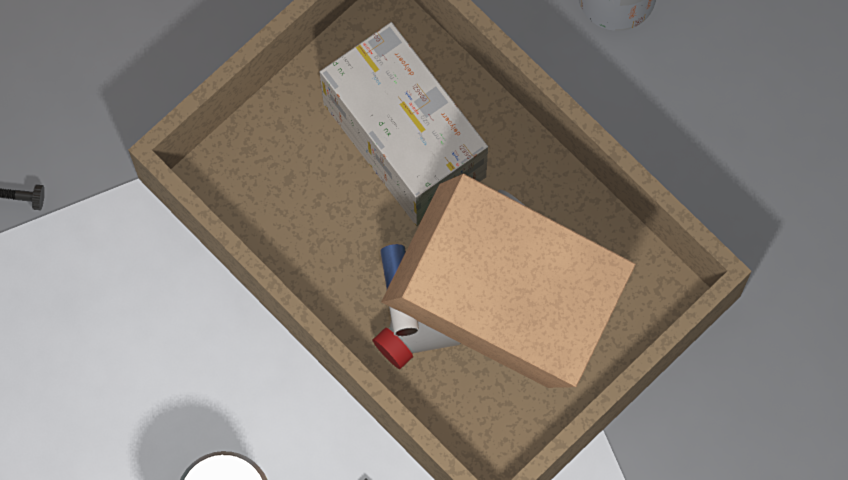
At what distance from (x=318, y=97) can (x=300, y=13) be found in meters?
0.08

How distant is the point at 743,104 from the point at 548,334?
0.988ft

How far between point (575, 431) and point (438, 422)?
12.3 cm

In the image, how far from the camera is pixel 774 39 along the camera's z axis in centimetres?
212.6

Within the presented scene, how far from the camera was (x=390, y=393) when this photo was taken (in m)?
1.97

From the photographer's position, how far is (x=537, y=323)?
1916 mm

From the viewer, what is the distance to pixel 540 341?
1916 mm

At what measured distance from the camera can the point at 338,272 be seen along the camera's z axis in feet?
6.80

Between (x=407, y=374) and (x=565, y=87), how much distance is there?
10.04 inches

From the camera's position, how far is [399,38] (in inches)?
80.22

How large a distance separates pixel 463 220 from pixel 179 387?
280 millimetres

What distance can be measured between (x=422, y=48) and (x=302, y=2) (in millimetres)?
115

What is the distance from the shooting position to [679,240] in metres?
2.04

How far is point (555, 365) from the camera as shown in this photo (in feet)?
6.29

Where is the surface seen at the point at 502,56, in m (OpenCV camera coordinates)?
(0.058, -0.135, 2.049)

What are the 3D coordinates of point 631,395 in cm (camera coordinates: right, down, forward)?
(15.0, 11.3, 201.4)

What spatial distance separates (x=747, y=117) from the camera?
2.11 meters

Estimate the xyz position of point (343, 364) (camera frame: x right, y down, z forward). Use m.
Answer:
(-0.057, 0.089, 1.980)
